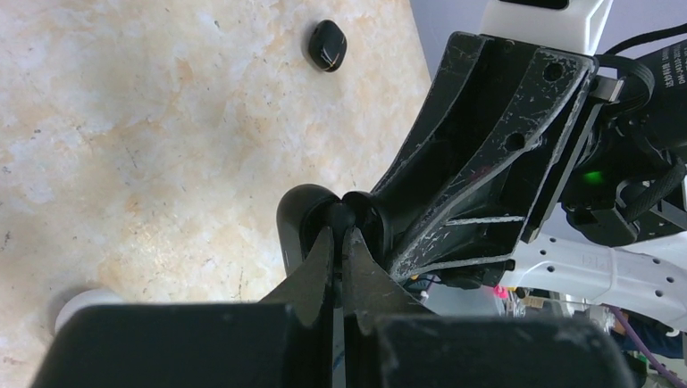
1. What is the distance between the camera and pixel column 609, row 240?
278 mm.
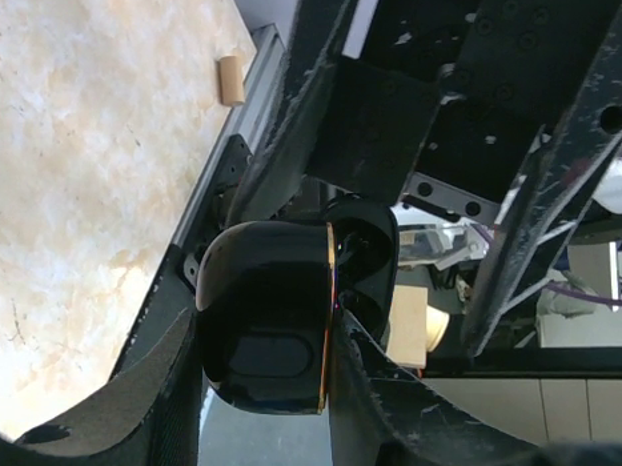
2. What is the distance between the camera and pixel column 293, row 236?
125 mm.
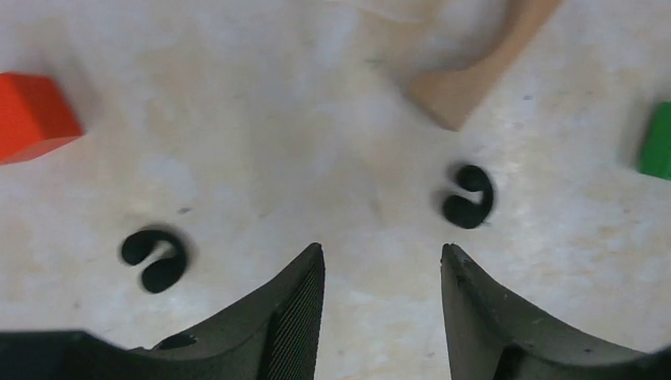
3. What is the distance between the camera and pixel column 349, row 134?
190 mm.
